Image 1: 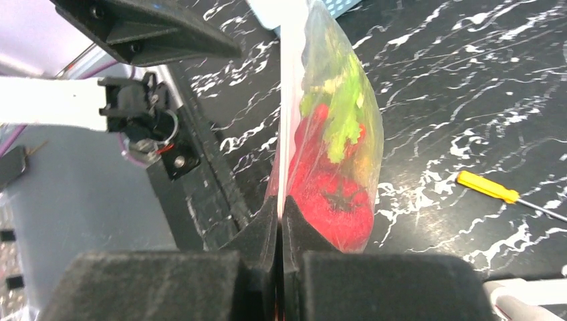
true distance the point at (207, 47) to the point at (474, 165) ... 379mm
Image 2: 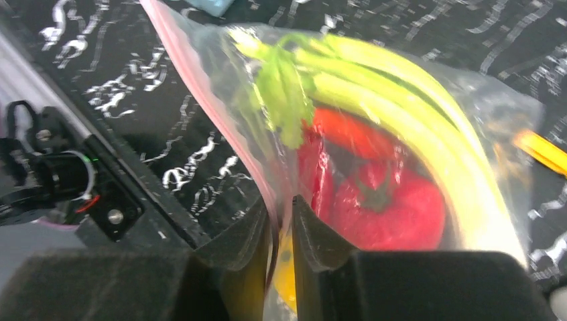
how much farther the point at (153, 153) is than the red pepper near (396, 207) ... 109mm
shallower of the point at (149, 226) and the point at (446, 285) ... the point at (446, 285)
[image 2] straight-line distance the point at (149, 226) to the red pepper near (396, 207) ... 310mm
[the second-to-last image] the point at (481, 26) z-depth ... 415mm
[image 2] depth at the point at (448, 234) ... 256mm
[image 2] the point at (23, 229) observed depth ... 432mm
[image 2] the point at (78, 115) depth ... 391mm
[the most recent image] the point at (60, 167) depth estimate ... 334mm
